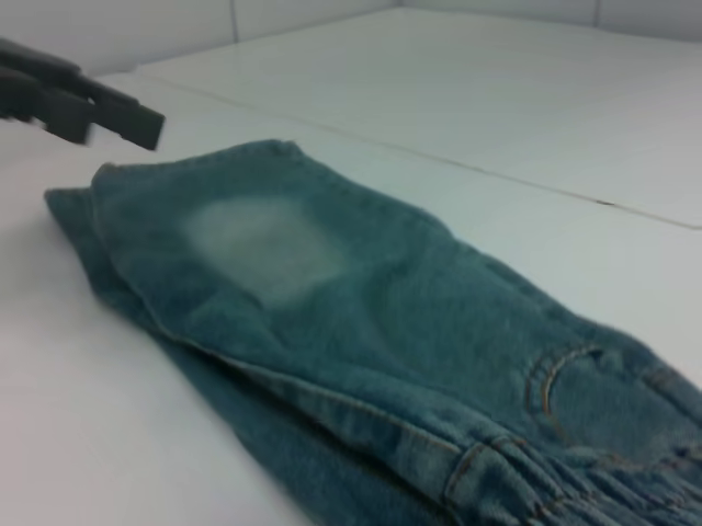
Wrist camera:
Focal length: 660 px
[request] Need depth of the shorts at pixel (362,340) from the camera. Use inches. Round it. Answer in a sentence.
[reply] The z-distance from the camera to the shorts at pixel (362,340) is 14 inches.
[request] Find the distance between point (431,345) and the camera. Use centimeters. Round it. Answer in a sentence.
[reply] The depth of point (431,345) is 35 centimeters.
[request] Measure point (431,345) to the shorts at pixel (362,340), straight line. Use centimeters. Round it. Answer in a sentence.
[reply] distance from point (431,345) to the shorts at pixel (362,340) is roughly 4 centimeters
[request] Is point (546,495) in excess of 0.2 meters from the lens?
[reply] Yep.
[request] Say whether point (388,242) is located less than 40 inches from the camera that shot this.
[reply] Yep.
